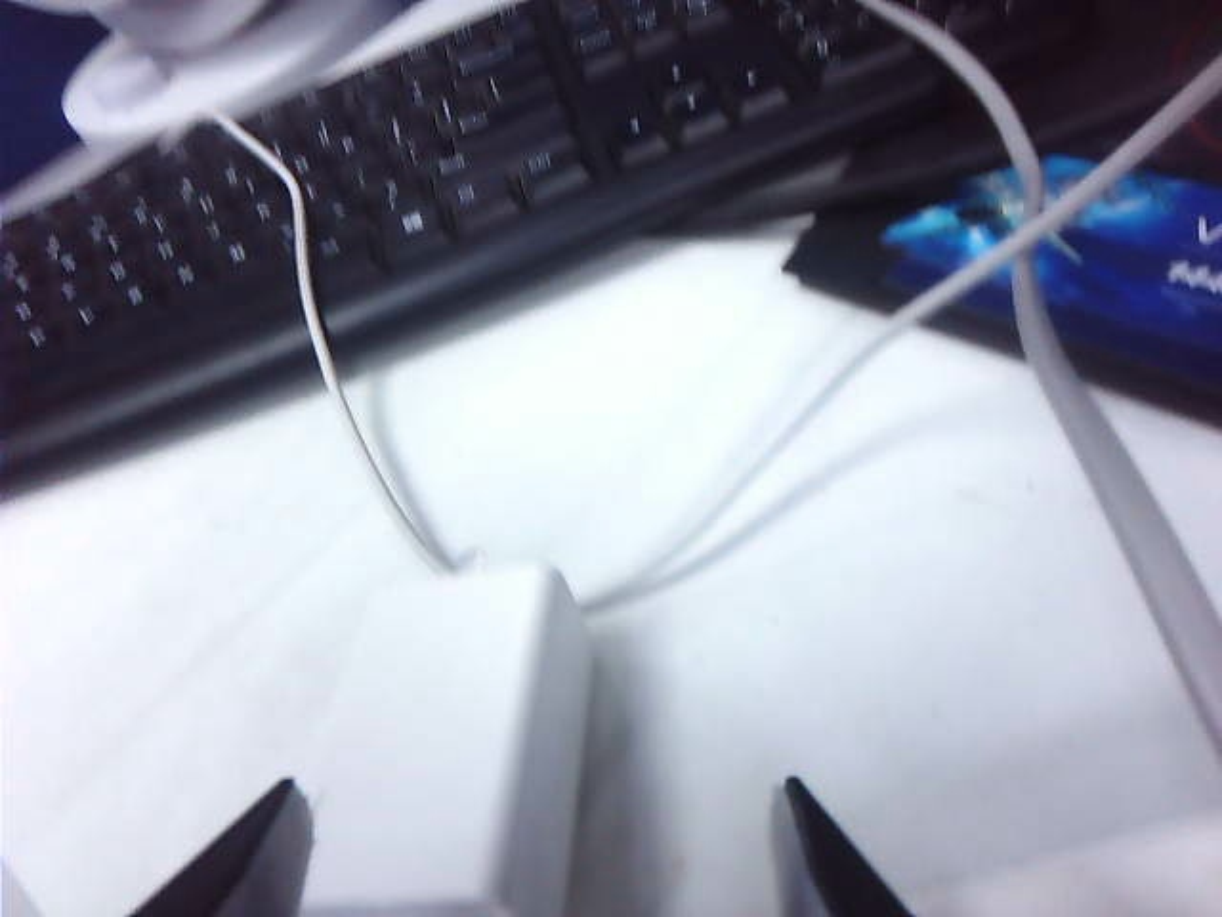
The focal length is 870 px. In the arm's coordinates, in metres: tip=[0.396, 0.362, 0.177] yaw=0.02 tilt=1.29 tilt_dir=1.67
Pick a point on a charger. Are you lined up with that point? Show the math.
Charger: at (449, 747)
Going straight down, the gripper lands: below the picture
Error right in the picture: about -0.034 m
Error up in the picture: about 0.026 m
Picture right, in the arm's axes = (cos(yaw), sin(yaw)) = (cos(0.02), sin(0.02)) = (1.000, 0.020)
Picture up, in the arm's axes = (-sin(yaw), cos(yaw)) = (-0.020, 1.000)
Move = error right * picture right + error up * picture up = -0.034 * (1.000, 0.020) + 0.026 * (-0.020, 1.000) = (-0.035, 0.025) m
Goal = tip + move = (0.396, 0.362) + (-0.035, 0.025) = (0.361, 0.387) m
Distance to move = sqrt((-0.035)^2 + 0.025^2) = 0.043 m
Lined up (within 0.02 m)? 0.043 >= 0.02, so no
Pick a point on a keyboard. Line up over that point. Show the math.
Keyboard: at (384, 172)
Going straight down, the gripper lands: below the picture
Error right in the picture: about -0.088 m
Error up in the picture: about 0.227 m
Picture right, in the arm's axes = (cos(yaw), sin(yaw)) = (cos(0.02), sin(0.02)) = (1.000, 0.020)
Picture up, in the arm's axes = (-sin(yaw), cos(yaw)) = (-0.020, 1.000)
Move = error right * picture right + error up * picture up = -0.088 * (1.000, 0.020) + 0.227 * (-0.020, 1.000) = (-0.093, 0.225) m
Goal = tip + move = (0.396, 0.362) + (-0.093, 0.225) = (0.303, 0.587) m
Distance to move = sqrt((-0.093)^2 + 0.225^2) = 0.243 m
Lined up before the move (within 0.02 m)? 0.243 >= 0.02, so no
